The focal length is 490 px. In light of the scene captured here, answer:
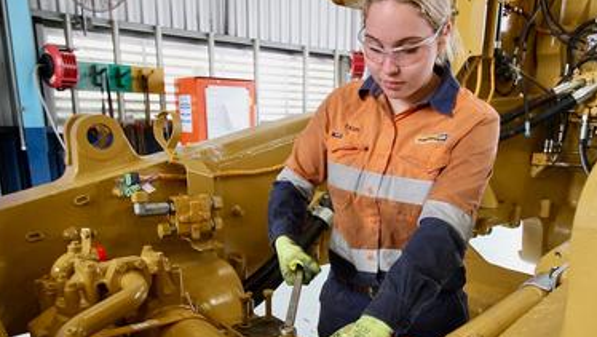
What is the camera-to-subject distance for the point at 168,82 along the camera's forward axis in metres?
6.70

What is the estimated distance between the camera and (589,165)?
8.90 feet

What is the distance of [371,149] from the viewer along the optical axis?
1.40 meters

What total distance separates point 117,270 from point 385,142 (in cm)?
84

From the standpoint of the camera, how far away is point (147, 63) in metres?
6.48

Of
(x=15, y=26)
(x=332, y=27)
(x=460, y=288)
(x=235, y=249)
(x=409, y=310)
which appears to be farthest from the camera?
(x=332, y=27)

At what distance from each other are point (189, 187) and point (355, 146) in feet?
2.63

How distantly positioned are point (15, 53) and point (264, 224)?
14.3 feet

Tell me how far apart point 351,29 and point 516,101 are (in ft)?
19.6

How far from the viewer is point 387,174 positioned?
1.36 metres

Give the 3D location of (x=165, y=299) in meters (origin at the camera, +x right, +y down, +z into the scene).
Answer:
(-0.41, 0.41, 1.56)

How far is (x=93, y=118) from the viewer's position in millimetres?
1936

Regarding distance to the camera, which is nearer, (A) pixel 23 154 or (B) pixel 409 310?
(B) pixel 409 310

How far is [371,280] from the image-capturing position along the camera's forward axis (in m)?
1.42

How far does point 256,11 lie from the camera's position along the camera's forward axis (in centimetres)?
733

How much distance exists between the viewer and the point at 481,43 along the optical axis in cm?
283

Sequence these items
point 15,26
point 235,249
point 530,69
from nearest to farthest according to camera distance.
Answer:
point 235,249
point 530,69
point 15,26

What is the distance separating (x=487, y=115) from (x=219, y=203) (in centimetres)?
107

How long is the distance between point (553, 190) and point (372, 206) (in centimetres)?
237

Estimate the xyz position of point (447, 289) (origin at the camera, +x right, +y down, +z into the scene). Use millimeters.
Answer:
(451, 365, 1400)

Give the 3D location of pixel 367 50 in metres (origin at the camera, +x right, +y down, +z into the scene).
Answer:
(0.19, -0.31, 1.30)

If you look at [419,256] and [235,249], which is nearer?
[419,256]
